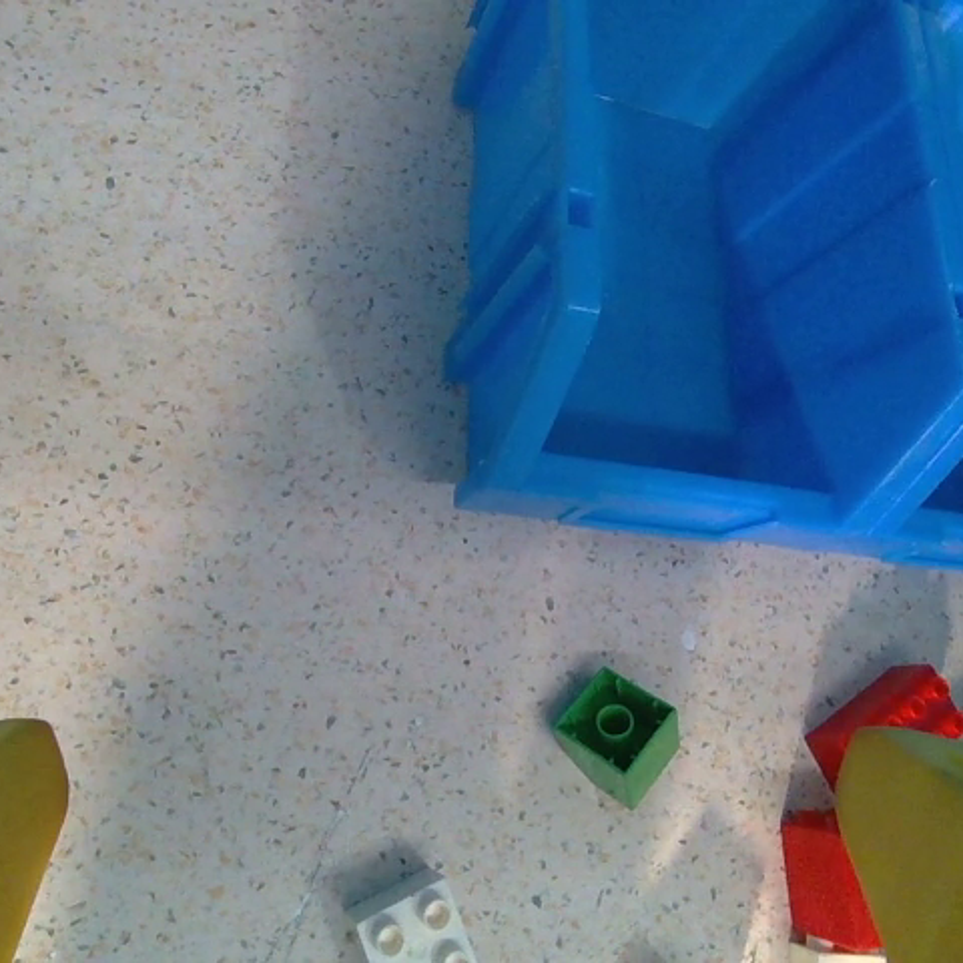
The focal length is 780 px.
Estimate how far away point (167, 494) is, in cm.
27.1
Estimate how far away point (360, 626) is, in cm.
27.9
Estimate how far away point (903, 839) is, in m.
0.08
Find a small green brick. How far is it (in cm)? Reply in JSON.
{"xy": [618, 731], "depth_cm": 28.6}
